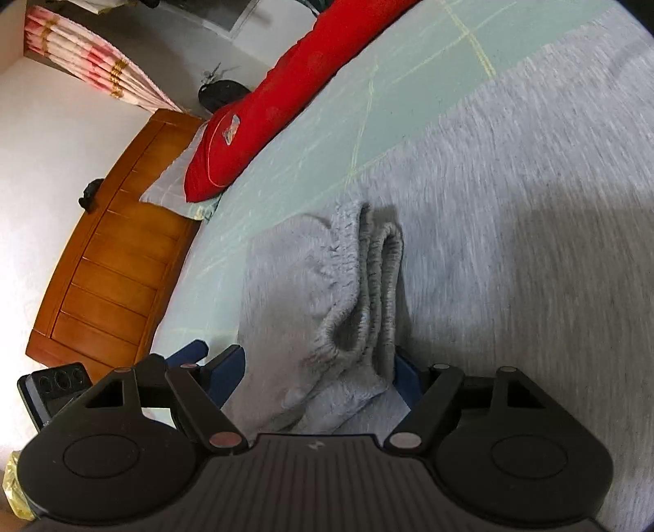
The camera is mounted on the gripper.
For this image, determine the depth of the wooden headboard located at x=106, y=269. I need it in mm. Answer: That's 1064 millimetres.
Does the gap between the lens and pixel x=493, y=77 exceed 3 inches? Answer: yes
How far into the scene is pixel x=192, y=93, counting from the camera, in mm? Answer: I'd estimate 1581 millimetres.
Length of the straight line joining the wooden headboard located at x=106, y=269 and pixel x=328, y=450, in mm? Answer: Around 1365 millimetres, point to point.
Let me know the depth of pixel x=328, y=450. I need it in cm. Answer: It's about 5.5 centimetres away.
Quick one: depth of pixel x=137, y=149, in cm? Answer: Depth: 124.6 centimetres.
